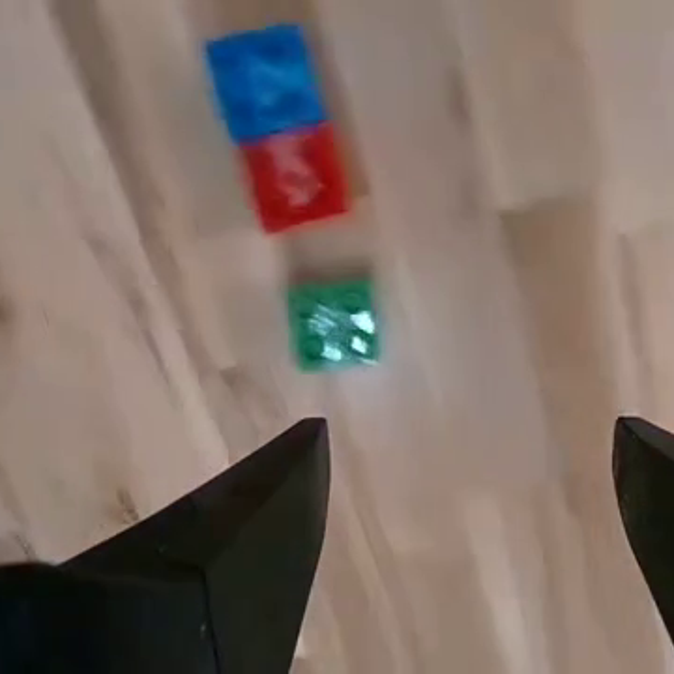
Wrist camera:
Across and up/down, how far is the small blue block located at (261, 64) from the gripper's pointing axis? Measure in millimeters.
62 mm to the left / 70 mm up.
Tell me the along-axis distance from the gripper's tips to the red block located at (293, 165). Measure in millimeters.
120 mm.
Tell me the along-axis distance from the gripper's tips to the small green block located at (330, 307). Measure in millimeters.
116 mm.
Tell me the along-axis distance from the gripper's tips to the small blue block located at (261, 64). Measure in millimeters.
119 mm.
